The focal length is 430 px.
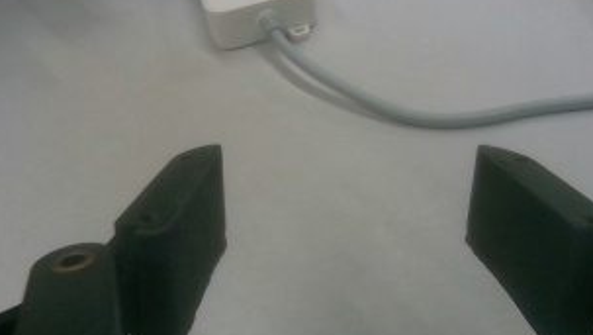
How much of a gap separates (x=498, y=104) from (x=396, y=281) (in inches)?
4.39

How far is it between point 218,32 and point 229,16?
0.01 m

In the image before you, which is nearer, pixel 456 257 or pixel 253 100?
pixel 456 257

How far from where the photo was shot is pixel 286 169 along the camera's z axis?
20.4 centimetres

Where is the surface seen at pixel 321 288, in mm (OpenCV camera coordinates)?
(10, 47, 167)

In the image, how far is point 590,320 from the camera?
0.07m

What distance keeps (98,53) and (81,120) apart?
2.38 inches

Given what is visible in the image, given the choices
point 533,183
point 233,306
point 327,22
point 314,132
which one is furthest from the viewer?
point 327,22

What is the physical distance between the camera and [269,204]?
193 mm

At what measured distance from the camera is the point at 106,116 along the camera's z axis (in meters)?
0.24

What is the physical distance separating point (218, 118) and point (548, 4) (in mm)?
221

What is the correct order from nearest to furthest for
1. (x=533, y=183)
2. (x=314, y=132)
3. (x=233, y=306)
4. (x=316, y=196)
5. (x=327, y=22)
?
1. (x=533, y=183)
2. (x=233, y=306)
3. (x=316, y=196)
4. (x=314, y=132)
5. (x=327, y=22)

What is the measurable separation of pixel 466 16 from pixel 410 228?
159mm

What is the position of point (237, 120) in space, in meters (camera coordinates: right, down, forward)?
(-0.031, -0.025, 0.227)

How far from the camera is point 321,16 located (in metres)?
0.28

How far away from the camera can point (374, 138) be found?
0.21 metres

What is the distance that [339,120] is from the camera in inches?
8.65

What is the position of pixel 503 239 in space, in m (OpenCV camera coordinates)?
(0.042, 0.015, 0.086)

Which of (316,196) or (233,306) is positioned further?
(316,196)

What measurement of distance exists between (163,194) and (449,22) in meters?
0.24

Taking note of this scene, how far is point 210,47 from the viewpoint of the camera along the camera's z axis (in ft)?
0.88

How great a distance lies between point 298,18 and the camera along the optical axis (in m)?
0.26

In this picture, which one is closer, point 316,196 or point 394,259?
point 394,259
